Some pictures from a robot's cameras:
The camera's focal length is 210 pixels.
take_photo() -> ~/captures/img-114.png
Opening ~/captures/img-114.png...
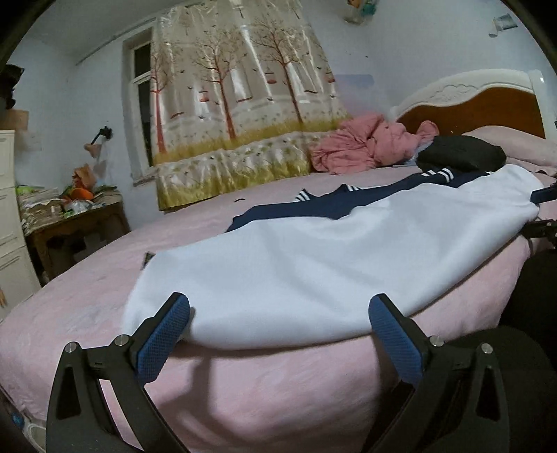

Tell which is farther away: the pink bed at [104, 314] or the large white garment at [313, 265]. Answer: pink bed
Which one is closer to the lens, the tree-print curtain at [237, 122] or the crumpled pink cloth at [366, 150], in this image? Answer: crumpled pink cloth
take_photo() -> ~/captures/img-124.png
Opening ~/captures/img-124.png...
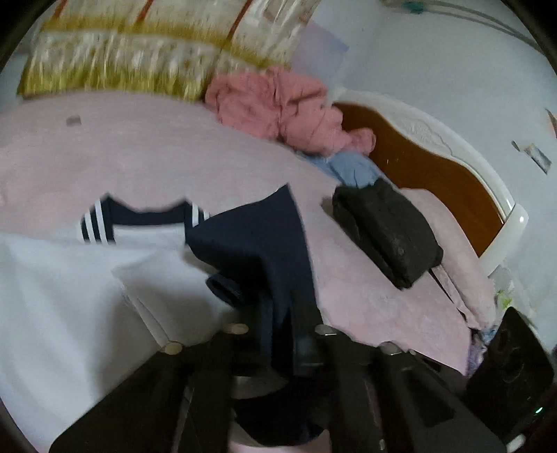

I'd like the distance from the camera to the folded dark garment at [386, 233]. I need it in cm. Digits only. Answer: 39.8
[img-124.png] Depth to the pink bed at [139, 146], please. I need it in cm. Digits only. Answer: 37.3
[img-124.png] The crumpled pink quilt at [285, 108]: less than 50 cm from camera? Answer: no
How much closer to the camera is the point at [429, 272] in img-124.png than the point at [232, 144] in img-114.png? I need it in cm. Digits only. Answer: 89.4
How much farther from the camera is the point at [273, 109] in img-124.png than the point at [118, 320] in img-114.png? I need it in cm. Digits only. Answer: 67.6
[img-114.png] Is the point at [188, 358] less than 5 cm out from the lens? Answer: no
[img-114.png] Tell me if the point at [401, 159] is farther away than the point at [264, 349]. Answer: yes
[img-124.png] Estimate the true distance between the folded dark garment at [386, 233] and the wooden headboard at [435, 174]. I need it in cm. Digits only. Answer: 72.4
